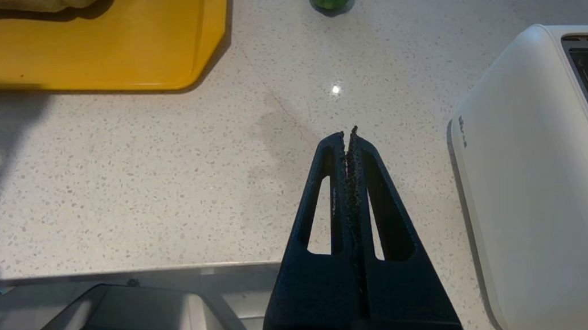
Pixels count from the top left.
Which sits closer to the camera, the toaster at [563, 187] or the spot at pixel [220, 52], in this frame? Answer in a sentence. The toaster at [563, 187] is nearer the lens.
What distance is the spot at pixel [320, 54] from the camera at? Roughly is fine. Answer in a sentence. It's about 18 in away.
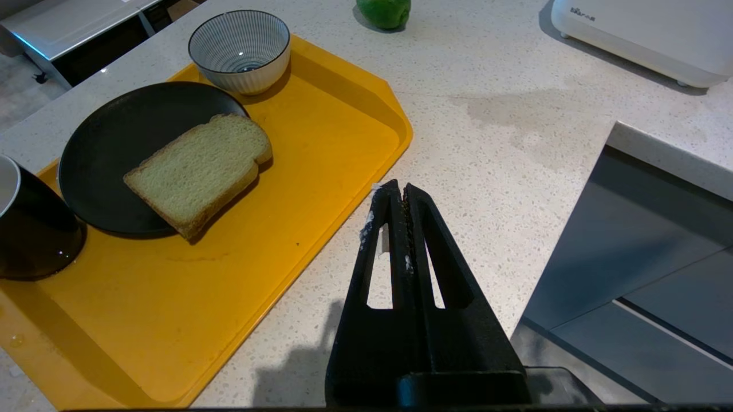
Which sits closer to the camera, the yellow tray at [321, 143] or the bread at [201, 169], in this frame? Answer in a sentence. The bread is nearer the lens.
What distance is the spot at pixel [629, 338] from the camera at? Roughly is fine. Answer in a sentence. It's about 33 in away.
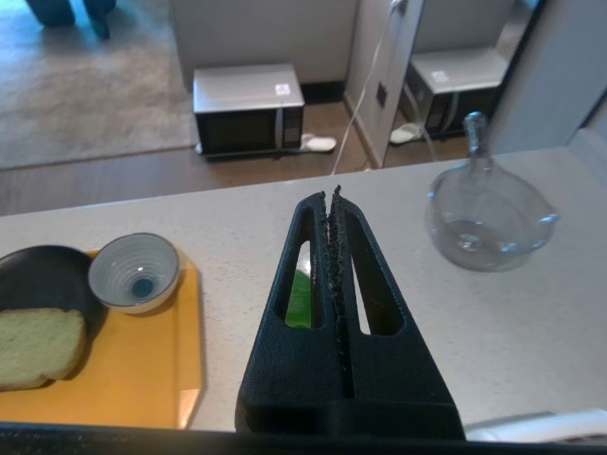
Which sits closer to the camera, the spot at pixel [450, 246] or the spot at pixel [190, 342], in this frame? Answer in a sentence. The spot at pixel [190, 342] is nearer the lens.
What distance is the spot at pixel [205, 359] from the camera at? Roughly is fine. Answer in a sentence. It's about 21 in away.
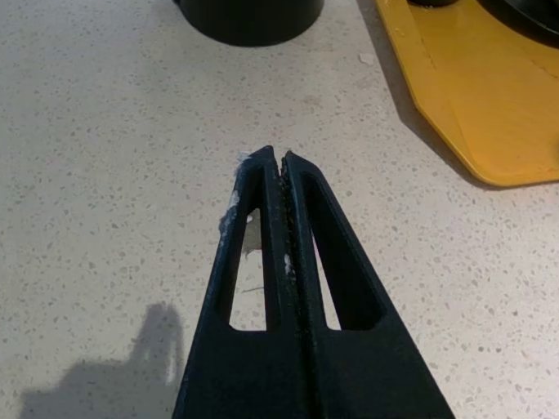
Which sits closer to the camera, the spot at pixel [526, 140] or the spot at pixel [529, 305], in this frame? Answer in a sentence. The spot at pixel [529, 305] is nearer the lens.
What distance is the spot at pixel [394, 37] from the camera at? Roughly is fine. Answer in a sentence. It's about 17 in away.
